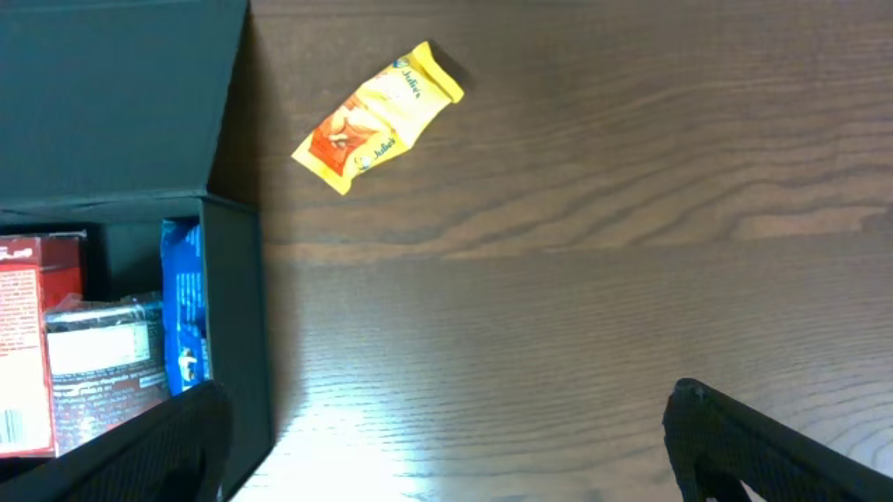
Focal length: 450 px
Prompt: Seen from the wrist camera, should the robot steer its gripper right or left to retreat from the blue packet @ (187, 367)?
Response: Right.

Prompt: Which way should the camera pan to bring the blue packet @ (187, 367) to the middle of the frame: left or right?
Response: Left.

